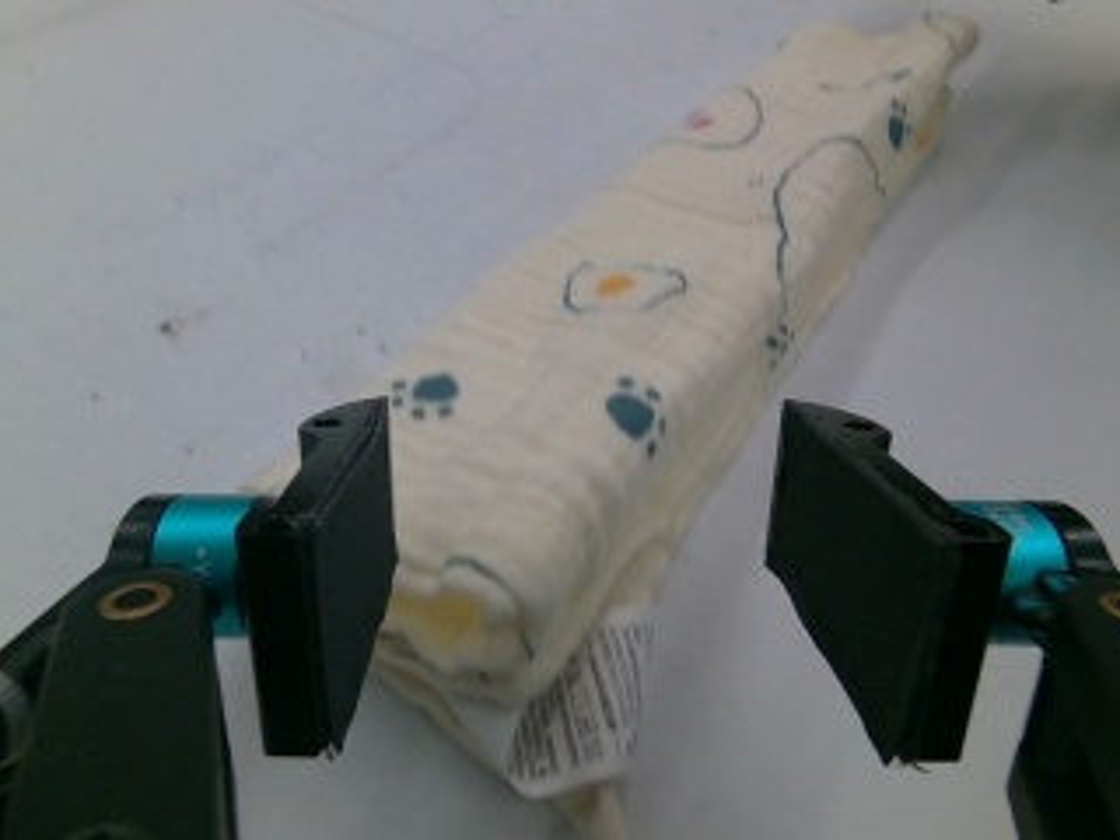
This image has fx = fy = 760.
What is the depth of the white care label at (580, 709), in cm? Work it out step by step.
Actual span ≈ 1.9 cm
Opposite edges: (560, 673), (616, 774)
Span in pixels = √((616 − 560)² + (774 − 673)²) = 115 px
Distance from the camera = focal length × actual span ÷ span in pixels = 760 × 1.9 ÷ 115 = 12.6 cm
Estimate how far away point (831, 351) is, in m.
0.214
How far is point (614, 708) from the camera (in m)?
0.137
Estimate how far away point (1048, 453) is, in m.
0.196
